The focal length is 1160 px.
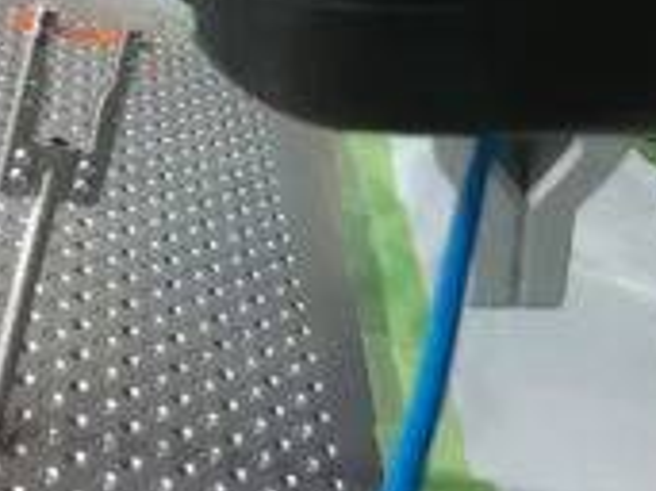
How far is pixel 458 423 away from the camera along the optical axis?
20.62 inches

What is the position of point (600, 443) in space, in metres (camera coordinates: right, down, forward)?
(0.131, 0.095, 0.555)

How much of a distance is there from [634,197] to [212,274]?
41.3 cm

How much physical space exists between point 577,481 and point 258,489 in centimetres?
15.6

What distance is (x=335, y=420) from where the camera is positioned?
0.50 m

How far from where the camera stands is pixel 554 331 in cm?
63.6

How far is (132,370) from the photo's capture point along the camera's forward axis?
48.6 centimetres

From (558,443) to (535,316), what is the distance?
0.11 metres

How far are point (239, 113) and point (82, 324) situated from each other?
0.823 ft

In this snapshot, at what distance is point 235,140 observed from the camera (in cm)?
69.0

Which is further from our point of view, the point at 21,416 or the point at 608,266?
the point at 608,266

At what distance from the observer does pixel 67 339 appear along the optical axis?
1.605ft

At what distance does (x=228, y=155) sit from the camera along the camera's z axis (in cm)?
67.1

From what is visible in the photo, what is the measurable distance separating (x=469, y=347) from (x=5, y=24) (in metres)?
0.35

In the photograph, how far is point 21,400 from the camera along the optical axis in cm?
45.0

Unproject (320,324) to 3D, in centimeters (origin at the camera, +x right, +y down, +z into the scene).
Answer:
(-0.3, 3.7, 55.5)

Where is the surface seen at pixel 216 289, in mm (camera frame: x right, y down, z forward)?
(-52, 21, 553)

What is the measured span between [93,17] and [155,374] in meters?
0.36

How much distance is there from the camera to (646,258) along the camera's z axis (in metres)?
0.78
